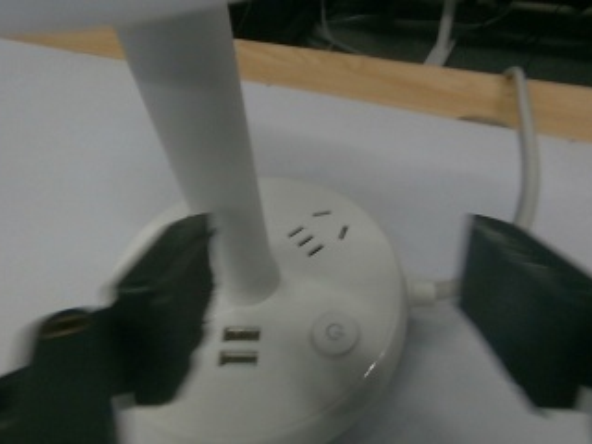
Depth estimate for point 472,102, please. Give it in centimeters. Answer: 30.5
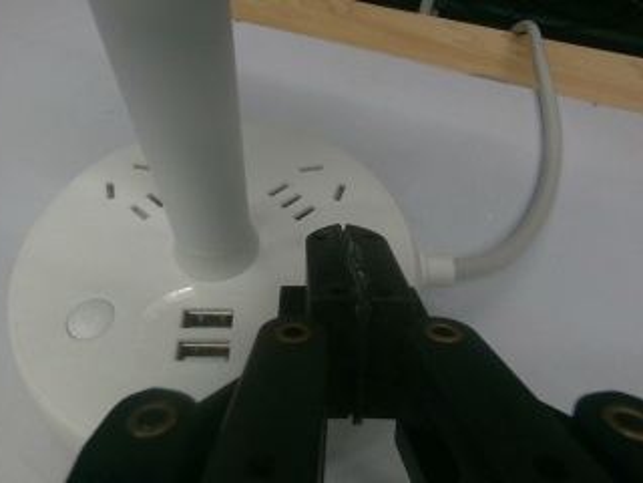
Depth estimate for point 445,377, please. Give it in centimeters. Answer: 6.3
